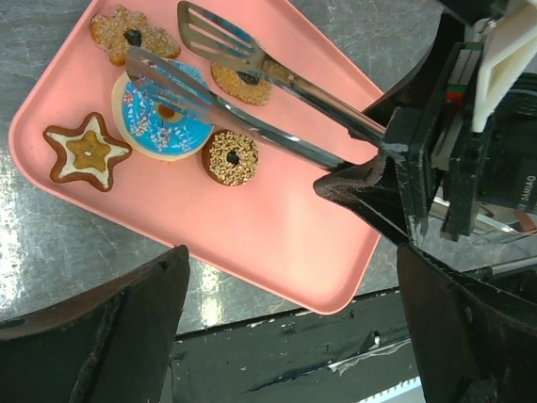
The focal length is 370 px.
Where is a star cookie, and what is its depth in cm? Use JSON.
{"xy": [87, 152], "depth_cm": 23.5}
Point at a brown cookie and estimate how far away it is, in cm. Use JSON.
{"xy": [131, 34], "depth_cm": 24.8}
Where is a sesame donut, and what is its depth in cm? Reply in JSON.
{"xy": [231, 157], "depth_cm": 28.6}
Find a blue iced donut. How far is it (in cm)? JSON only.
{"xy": [164, 117], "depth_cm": 24.6}
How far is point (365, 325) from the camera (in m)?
0.396
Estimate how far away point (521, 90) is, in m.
0.141
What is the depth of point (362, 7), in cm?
36.1
